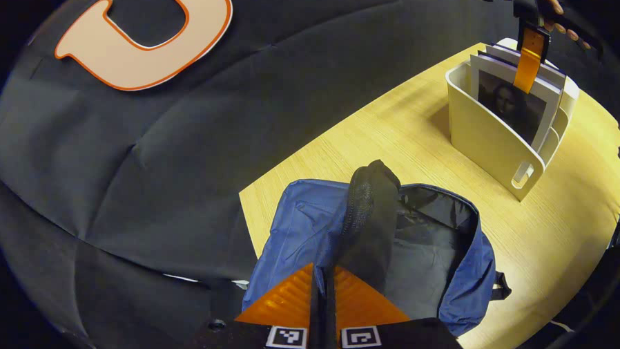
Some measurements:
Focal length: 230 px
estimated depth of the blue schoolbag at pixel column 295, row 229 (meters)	0.368
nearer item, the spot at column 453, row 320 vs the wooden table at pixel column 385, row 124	spot at column 453, row 320
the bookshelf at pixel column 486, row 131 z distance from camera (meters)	0.282
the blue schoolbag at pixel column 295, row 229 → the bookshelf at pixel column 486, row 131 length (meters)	0.387
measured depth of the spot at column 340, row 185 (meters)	0.379
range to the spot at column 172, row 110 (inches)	14.6
